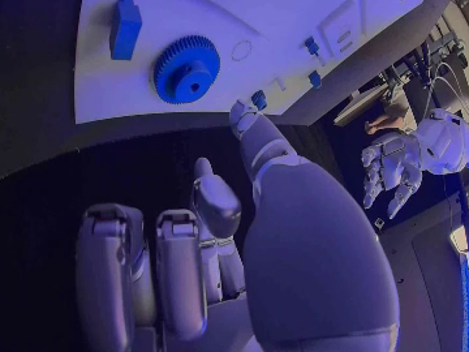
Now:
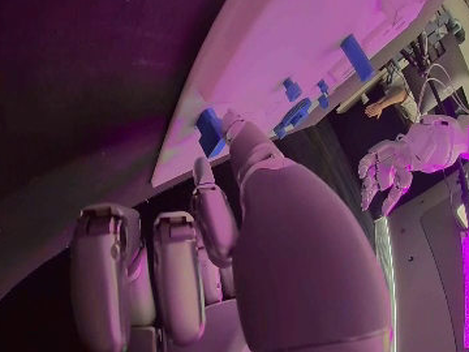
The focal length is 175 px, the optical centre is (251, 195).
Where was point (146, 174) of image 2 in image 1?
[66, 105]
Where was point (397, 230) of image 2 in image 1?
[388, 250]
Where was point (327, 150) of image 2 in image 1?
[321, 162]
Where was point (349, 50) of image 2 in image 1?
out of view
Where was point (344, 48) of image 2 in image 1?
out of view
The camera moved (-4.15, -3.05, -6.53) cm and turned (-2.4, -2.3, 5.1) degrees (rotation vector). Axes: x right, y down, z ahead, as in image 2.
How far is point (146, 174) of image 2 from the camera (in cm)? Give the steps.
Same point in image 1: (66, 105)
Lens distortion: too large to triangulate
Estimated depth ≈ 14.8 cm
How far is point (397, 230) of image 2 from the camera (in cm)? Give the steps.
Same point in image 1: (388, 250)
Lens distortion: too large to triangulate
Estimated depth ≈ 195.5 cm
